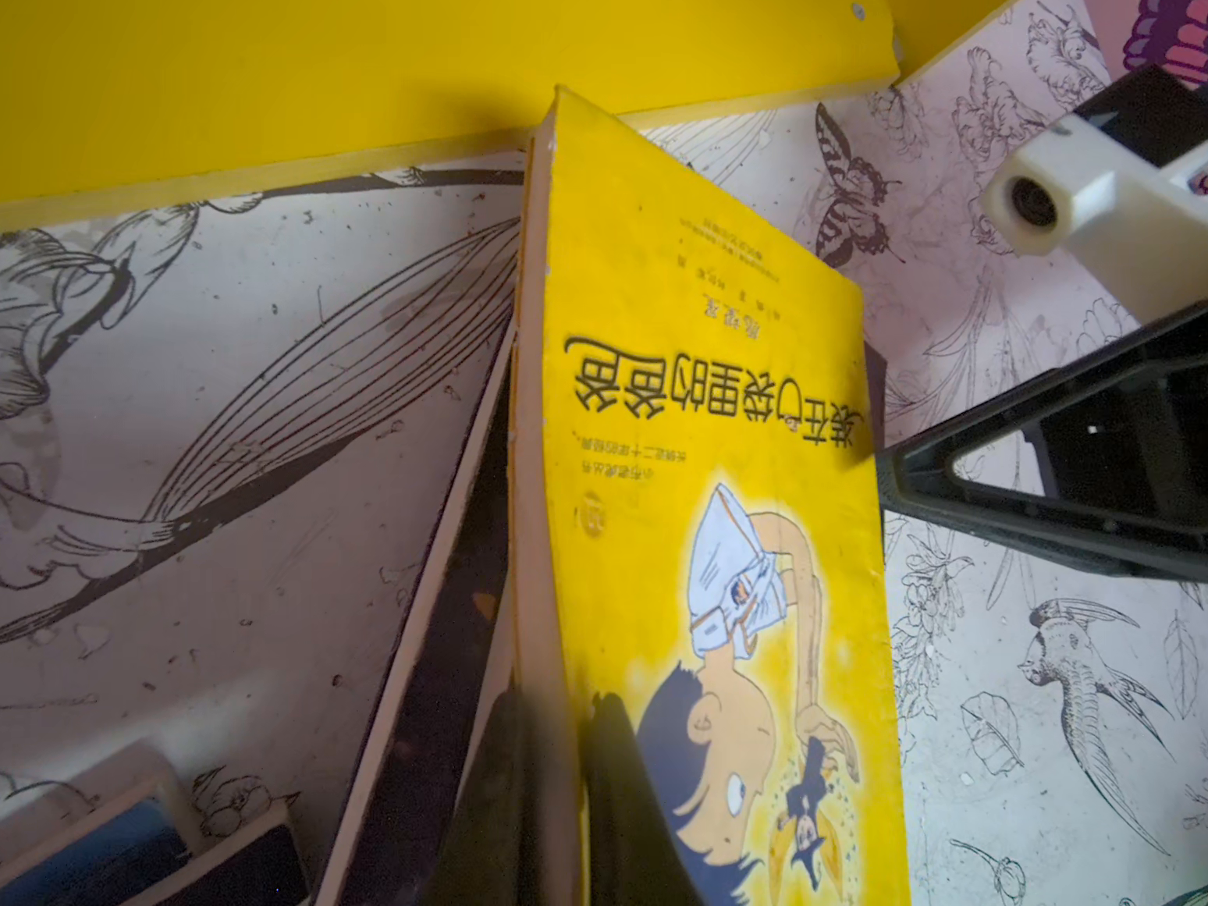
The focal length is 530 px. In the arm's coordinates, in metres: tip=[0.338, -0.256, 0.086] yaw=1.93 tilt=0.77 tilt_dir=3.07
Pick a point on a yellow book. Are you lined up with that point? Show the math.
Yellow book: pixel (698, 537)
Where the gripper would land if lowered straight down: (553, 731)
Gap right in the image ≈ 0.042 m
Gap up in the image ≈ 0.032 m
Image right, in the arm's axes = (cos(yaw), sin(yaw)) = (cos(1.93), sin(1.93)) = (-0.352, 0.936)
Image up, in the arm's axes = (-sin(yaw), cos(yaw)) = (-0.936, -0.352)
Move = gap right * image right + gap up * image up = 0.042 * (-0.352, 0.936) + 0.032 * (-0.936, -0.352) = (-0.045, 0.028) m
New position = tip + move = (0.338, -0.256) + (-0.045, 0.028) = (0.293, -0.228) m
Length of the move = sqrt((-0.045)^2 + 0.028^2) = 0.053 m
Lined up (within 0.02 m)? 0.053 >= 0.02, so no
